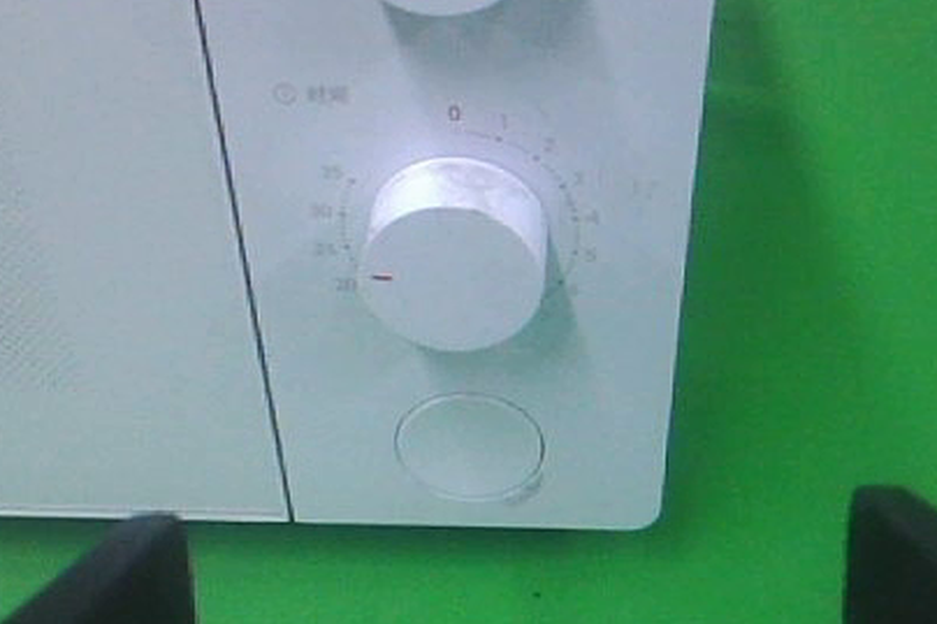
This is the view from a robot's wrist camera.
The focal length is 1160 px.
range to the round button located at column 469, row 446 from gripper tips	0.16 metres
